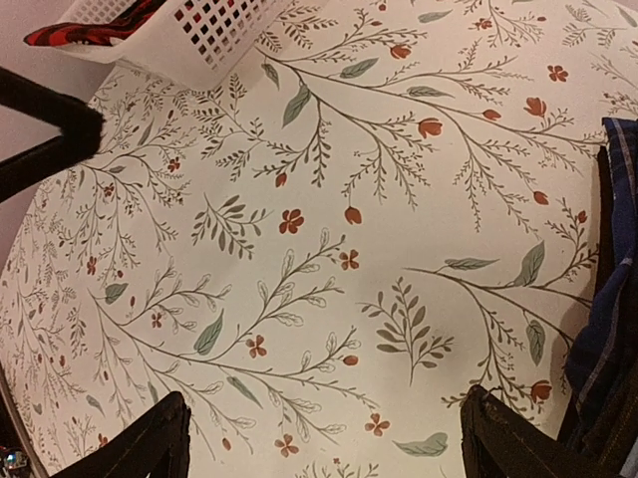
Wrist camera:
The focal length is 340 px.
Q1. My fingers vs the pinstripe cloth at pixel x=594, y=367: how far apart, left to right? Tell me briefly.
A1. Approximately 11.1 centimeters right.

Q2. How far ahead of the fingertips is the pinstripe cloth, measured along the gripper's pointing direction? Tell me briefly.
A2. 0.6 centimeters forward.

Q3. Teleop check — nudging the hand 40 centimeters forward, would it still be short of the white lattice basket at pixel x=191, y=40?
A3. No.

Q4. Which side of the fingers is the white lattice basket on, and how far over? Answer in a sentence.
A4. It comes to 9.5 centimeters left.

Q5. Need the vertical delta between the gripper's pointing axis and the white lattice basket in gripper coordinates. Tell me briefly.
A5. Looks like 12.9 centimeters up.

